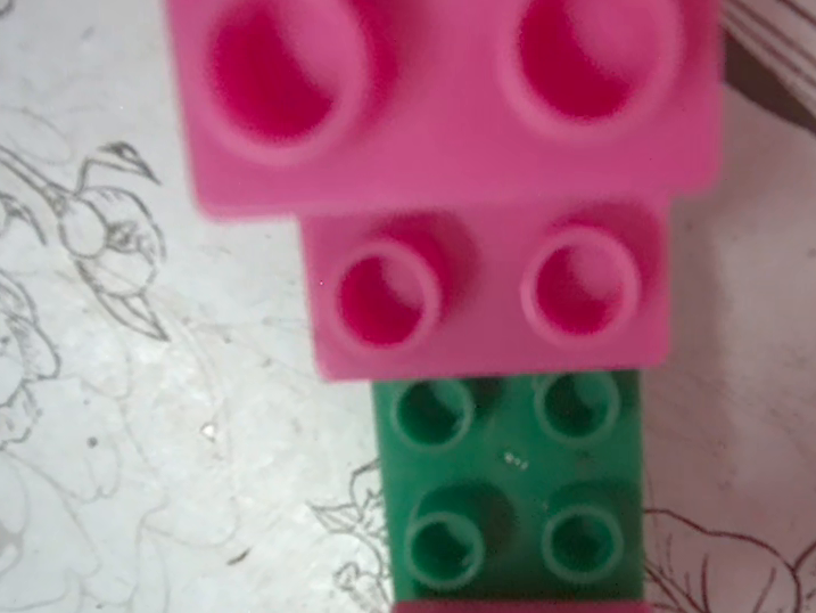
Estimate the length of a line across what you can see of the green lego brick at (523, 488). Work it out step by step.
True size ≈ 3.1 cm
Edge pixels: (382, 496), (640, 483)
Size in the image = √((640 - 382)² + (496 - 483)²) = 258 px
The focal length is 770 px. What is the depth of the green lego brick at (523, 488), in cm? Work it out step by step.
Depth = focal length · true size / size in the image = 770 · 3.1 / 258 = 9.3 cm
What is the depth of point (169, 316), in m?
0.108
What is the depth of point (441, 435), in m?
0.088
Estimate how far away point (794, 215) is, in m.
0.103
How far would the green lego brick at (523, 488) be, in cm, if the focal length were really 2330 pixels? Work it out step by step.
Depth = focal length · true size / size in the image = 2330 · 3.1 / 258 = 28.0 cm
